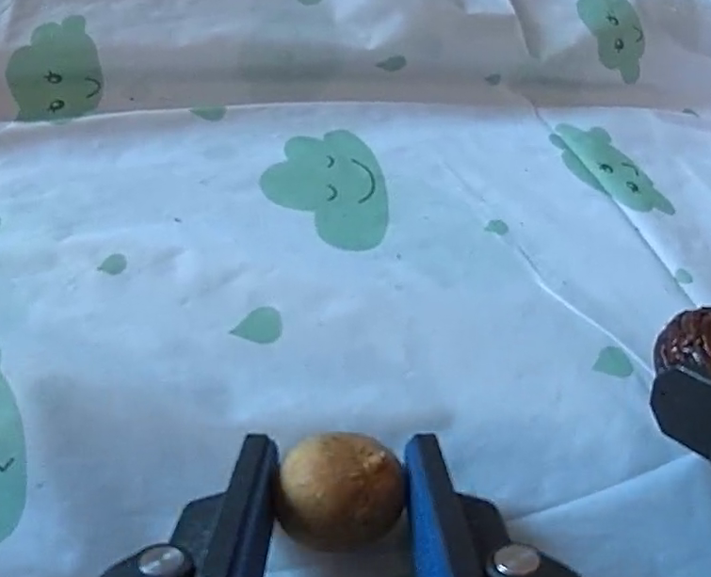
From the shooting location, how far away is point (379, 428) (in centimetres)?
13.8

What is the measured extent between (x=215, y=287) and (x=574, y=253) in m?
0.120

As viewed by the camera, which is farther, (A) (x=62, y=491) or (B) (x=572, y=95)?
(B) (x=572, y=95)

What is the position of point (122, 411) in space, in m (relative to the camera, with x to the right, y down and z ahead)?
(-0.057, 0.030, 0.130)

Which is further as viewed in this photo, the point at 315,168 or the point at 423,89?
the point at 423,89

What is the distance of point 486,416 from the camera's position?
0.142 metres

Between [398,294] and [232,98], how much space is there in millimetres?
121

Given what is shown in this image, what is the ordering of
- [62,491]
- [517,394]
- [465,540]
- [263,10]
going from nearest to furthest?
1. [465,540]
2. [62,491]
3. [517,394]
4. [263,10]

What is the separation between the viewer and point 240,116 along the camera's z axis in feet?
0.737

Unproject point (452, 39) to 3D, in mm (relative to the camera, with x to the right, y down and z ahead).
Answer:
(46, -116, 249)

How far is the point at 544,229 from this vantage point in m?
0.197

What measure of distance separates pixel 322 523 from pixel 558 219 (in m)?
0.146

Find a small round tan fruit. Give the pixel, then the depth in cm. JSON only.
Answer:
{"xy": [340, 489], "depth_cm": 10.3}

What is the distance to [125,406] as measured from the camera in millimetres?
131

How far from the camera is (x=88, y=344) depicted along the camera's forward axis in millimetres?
141

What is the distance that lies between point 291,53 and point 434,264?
12.1 centimetres

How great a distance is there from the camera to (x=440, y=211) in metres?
0.197

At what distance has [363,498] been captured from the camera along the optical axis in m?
0.104
